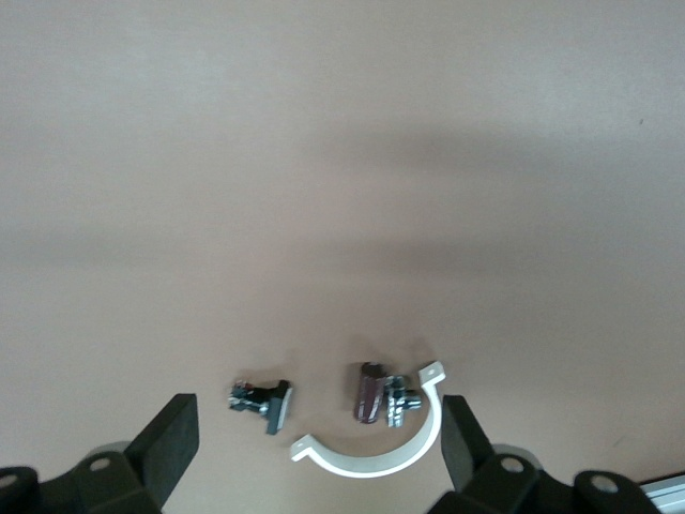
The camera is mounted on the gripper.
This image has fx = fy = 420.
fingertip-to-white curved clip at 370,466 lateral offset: Right 3.9 centimeters
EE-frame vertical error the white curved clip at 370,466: Down 20.8 centimeters
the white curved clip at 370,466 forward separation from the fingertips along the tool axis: 30.8 centimeters
